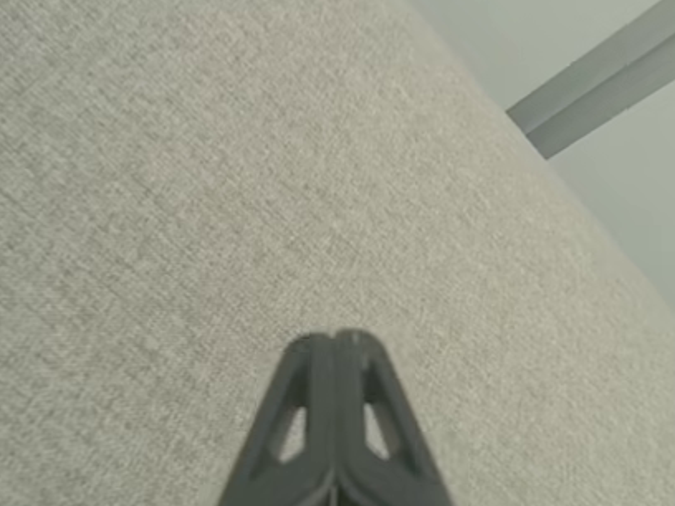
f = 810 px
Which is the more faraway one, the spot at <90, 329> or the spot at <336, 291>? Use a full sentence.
Measured from the camera, the farther of the spot at <90, 329> and the spot at <336, 291> is the spot at <336, 291>.
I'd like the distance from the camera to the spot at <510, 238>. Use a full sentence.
The photo places the spot at <510, 238> at a depth of 327 mm.
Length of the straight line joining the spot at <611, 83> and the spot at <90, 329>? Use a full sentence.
The direct distance between the spot at <611, 83> and the spot at <90, 329> works out to 653 mm.
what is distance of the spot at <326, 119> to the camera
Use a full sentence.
From the lens, the spot at <326, 119> is about 268 mm away.
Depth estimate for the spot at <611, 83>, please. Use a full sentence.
From where the picture was taken, the spot at <611, 83> is about 725 mm away.
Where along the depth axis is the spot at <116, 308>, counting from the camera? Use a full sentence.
By my estimate, the spot at <116, 308> is 171 mm from the camera.
